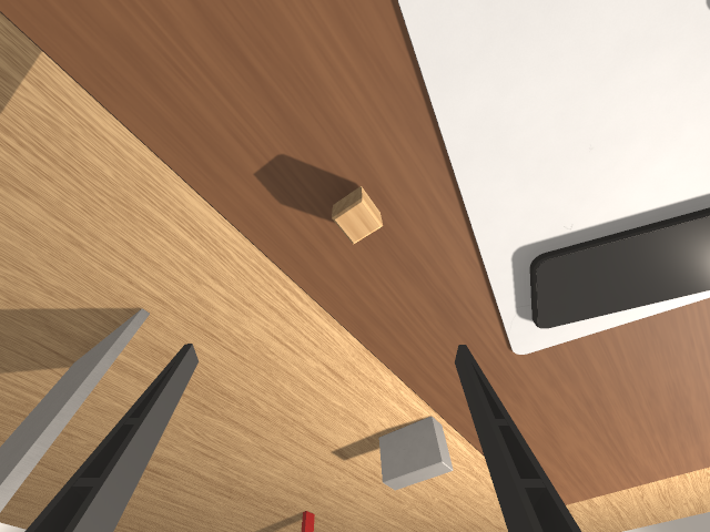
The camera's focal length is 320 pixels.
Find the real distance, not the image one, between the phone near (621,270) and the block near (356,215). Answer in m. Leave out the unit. 0.203
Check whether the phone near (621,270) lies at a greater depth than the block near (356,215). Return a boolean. True
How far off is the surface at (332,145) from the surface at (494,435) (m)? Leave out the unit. 0.167
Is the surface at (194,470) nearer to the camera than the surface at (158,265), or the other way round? surface at (158,265)
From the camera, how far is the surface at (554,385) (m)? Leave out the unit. 0.327
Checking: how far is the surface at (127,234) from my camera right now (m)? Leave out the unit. 1.211
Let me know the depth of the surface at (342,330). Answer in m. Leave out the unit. 1.514
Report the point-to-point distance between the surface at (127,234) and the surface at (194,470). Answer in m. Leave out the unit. 1.881
